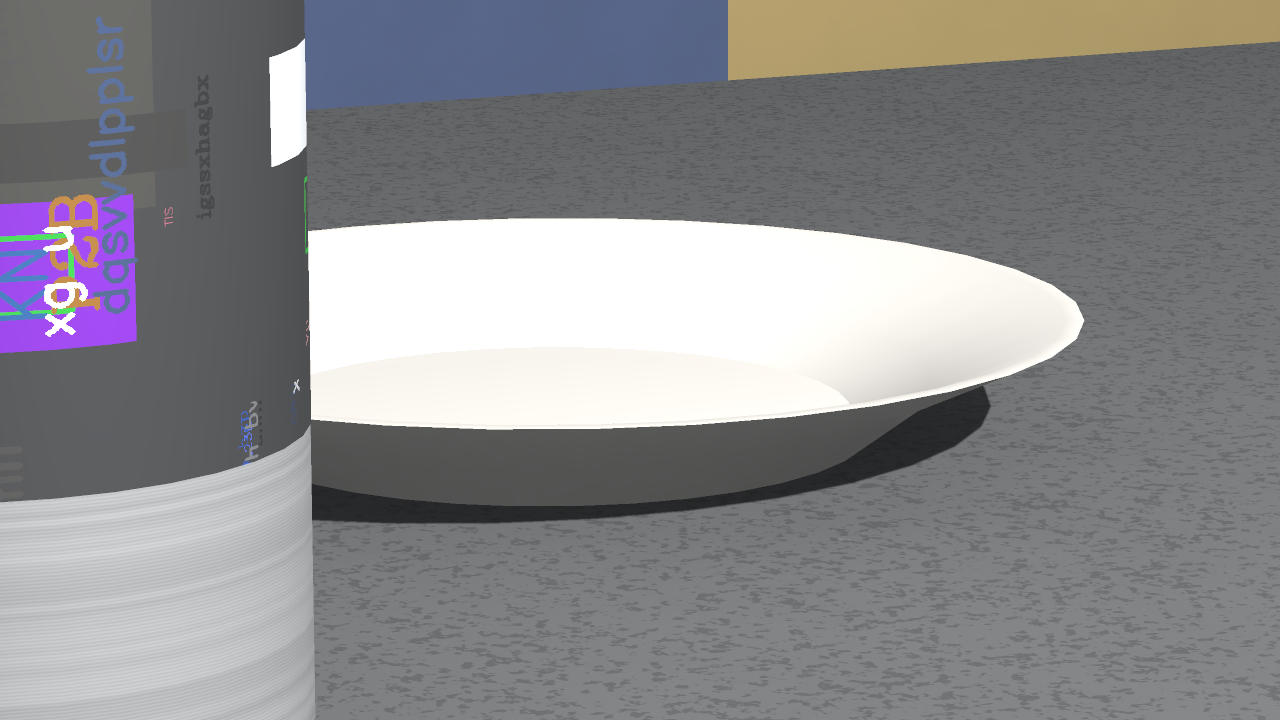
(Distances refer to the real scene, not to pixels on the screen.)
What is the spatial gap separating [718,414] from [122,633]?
21.9cm

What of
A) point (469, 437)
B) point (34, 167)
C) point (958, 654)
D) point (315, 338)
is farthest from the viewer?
point (315, 338)

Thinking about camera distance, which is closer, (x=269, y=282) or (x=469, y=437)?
(x=269, y=282)

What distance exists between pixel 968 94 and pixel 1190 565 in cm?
46.5

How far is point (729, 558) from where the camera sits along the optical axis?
2.323 feet

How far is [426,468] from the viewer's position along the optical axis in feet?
2.40

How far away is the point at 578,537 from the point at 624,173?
332mm

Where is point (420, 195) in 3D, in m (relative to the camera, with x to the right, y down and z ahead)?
(-0.047, -0.036, 1.019)

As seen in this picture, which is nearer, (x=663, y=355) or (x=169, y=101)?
(x=169, y=101)

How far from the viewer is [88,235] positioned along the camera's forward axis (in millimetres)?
572

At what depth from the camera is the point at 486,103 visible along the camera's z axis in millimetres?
1145

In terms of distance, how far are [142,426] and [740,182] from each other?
1.522ft

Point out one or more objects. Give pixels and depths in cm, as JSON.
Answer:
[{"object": "plate", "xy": [639, 354], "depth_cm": 83.5}]

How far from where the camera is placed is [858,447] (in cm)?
76.3

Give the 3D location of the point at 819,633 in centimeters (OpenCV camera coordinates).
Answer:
(2.5, 3.9, 66.6)

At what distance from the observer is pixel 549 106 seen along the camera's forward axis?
3.742 feet

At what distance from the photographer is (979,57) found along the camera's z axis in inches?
155.59

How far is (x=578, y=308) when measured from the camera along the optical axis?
85.1 cm
